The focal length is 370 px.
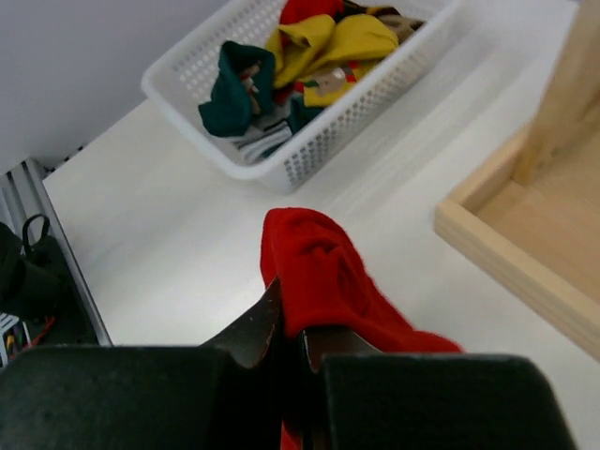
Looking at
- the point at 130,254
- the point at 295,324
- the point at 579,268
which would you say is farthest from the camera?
the point at 130,254

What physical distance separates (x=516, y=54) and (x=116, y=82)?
0.624 meters

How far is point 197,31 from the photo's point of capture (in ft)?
1.557

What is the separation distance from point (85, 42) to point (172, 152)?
24.5 cm

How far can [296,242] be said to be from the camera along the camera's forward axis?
121 mm

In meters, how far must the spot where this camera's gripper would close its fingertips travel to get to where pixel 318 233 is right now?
0.028

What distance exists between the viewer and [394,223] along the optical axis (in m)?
0.390

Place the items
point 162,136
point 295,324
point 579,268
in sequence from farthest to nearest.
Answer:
point 162,136 > point 579,268 > point 295,324

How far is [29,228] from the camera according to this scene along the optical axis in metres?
0.541

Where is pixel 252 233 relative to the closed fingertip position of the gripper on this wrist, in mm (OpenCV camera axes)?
(-52, -13, 284)

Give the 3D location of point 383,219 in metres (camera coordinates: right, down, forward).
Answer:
(0.090, -0.009, 0.395)

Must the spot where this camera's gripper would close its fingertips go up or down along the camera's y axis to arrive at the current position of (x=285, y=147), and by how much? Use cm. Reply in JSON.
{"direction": "up", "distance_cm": 9.4}

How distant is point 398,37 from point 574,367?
1.260 feet

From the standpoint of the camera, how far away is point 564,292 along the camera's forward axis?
0.886ft

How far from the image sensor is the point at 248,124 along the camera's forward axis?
43.8 cm

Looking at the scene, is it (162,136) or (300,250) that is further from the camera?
(162,136)

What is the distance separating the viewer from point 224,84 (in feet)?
1.530

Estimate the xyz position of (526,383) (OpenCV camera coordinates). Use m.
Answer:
(0.020, 0.014, 0.032)

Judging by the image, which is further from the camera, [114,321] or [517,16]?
[517,16]

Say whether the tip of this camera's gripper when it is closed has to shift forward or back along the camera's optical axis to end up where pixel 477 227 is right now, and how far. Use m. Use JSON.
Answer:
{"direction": "forward", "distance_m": 0.161}

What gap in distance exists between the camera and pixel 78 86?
612 millimetres

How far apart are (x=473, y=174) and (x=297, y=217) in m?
0.258

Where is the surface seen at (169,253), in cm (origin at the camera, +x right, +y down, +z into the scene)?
(-16.2, 3.1, 45.3)

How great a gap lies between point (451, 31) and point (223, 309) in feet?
1.541

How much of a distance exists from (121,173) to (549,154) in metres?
0.542

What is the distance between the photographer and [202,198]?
0.480 meters

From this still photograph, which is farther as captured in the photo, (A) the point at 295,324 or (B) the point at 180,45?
(B) the point at 180,45
